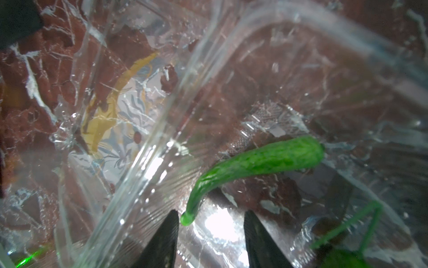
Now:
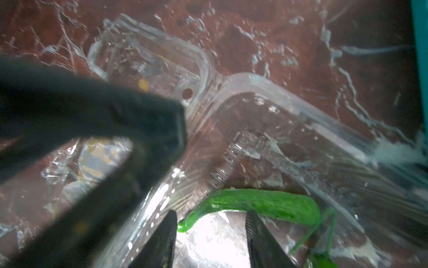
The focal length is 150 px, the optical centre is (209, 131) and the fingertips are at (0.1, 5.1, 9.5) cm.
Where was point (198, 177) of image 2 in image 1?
[203, 153]
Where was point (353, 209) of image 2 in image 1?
[402, 205]
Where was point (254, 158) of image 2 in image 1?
[273, 135]
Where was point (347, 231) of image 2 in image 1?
[389, 231]
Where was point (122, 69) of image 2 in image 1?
[121, 28]
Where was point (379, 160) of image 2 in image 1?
out of view
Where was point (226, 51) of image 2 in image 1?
out of view
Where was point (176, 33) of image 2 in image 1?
out of view
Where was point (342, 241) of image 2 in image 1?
[378, 240]
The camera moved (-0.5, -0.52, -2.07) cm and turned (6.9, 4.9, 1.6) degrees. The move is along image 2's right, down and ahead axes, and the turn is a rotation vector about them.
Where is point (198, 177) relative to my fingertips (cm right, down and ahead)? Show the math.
Match in image 1: (203, 153)
Lens distortion: small
Corrected for the turn = (203, 153) rotated by (-6.9, -4.9, -1.6) degrees = (191, 172)
Shift in x = 191 - 198 = -7 px, too small to triangulate
Depth ~ 12.9 cm
Right of the camera ~ -0.9 cm
Down from the camera ~ 3.7 cm
From the fingertips = (right, down, depth) - fingertips = (-0.9, 3.7, 12.9) - (0.1, 5.1, 9.5) = (-1.0, -1.4, 3.4) cm
Between the fingers? no
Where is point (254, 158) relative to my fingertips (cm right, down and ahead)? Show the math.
Match in image 1: (273, 135)
Lens distortion: small
Corrected for the turn = (273, 135) rotated by (-6.9, -4.9, -1.6) degrees = (259, 151)
Shift in y = 151 - 158 = -7 px, too small to triangulate
Depth ~ 11.9 cm
Right of the camera = (x - centre x) * depth / focal length = (254 - 209) * 11.9 / 150 = 3.6 cm
Down from the camera = (y - centre y) * depth / focal length = (158 - 131) * 11.9 / 150 = 2.1 cm
From the fingertips = (right, down, depth) - fingertips = (3.6, 2.1, 11.9) - (0.1, 5.1, 9.5) = (3.5, -3.0, 2.4) cm
Between the fingers? no
